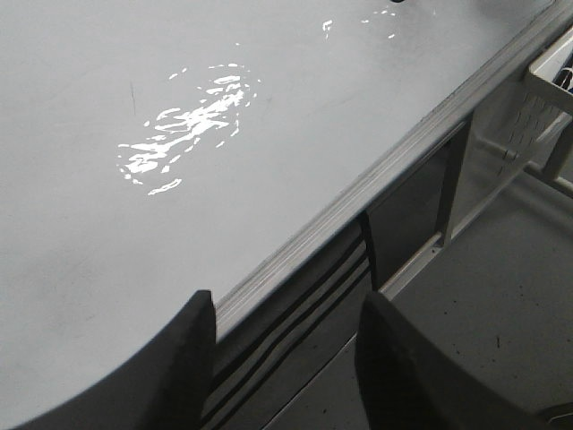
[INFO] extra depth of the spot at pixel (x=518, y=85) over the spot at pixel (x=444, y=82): 203 mm
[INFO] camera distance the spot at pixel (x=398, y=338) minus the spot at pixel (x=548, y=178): -1050 mm
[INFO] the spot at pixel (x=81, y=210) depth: 233 mm
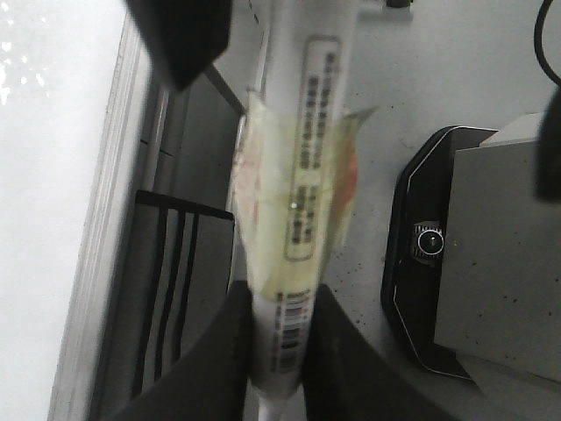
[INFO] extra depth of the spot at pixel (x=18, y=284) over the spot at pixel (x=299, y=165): 144 mm
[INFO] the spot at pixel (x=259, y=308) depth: 94 mm
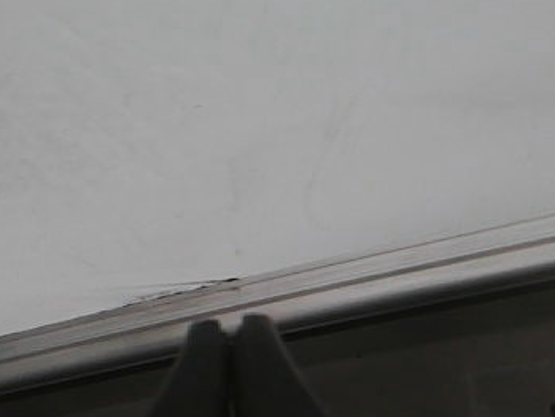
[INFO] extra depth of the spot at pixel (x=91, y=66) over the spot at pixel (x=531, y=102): 55 mm
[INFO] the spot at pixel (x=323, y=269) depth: 278 mm
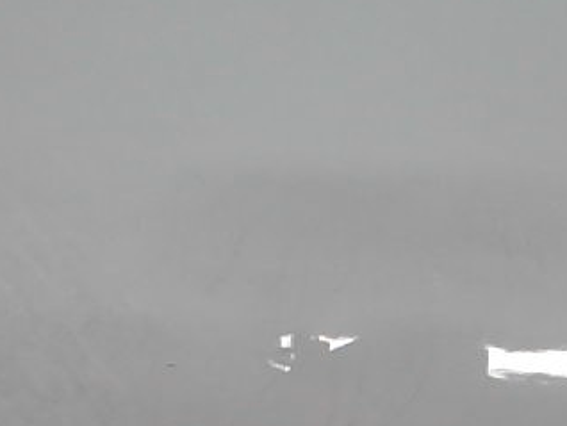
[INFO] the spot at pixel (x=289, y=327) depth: 277 mm
